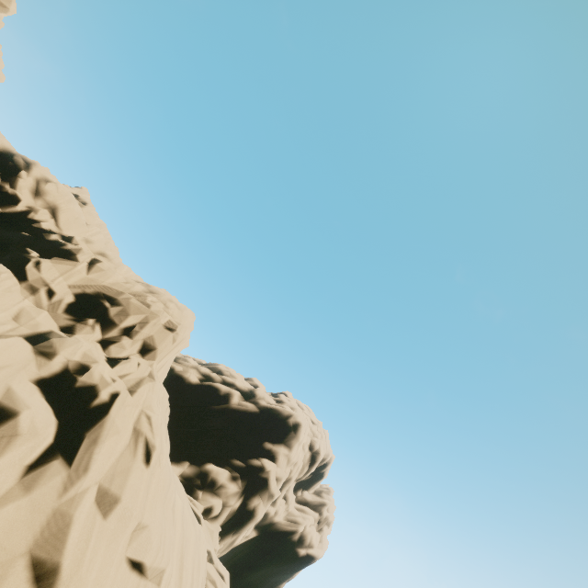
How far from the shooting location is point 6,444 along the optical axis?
7.76 m

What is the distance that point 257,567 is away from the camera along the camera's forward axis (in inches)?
1171

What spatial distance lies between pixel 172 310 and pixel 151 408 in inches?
411

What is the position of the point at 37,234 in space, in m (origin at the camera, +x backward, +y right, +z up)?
(-19.03, -16.62, 3.84)

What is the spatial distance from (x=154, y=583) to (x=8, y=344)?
9179mm

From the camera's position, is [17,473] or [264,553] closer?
[17,473]

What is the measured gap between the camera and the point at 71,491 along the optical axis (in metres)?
7.82

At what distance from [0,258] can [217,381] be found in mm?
19856

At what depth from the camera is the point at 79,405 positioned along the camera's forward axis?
10.2 metres

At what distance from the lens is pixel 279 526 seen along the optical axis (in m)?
30.2

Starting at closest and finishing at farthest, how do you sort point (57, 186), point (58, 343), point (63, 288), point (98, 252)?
point (58, 343)
point (63, 288)
point (98, 252)
point (57, 186)

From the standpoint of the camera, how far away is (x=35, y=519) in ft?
22.6

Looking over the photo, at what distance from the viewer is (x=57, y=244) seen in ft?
60.4

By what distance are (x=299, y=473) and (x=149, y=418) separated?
1063 inches

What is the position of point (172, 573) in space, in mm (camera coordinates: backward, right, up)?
(-9516, -3940, -9055)

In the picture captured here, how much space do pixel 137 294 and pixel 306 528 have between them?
30.5 meters

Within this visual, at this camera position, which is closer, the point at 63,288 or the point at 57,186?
the point at 63,288

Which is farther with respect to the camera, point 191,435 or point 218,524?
point 191,435

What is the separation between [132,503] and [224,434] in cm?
1886

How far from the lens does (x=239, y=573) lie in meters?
29.2

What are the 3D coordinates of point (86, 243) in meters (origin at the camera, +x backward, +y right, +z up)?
(-21.30, -15.01, 3.69)

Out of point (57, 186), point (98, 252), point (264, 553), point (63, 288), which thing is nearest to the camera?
point (63, 288)

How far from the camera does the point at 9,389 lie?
29.5ft
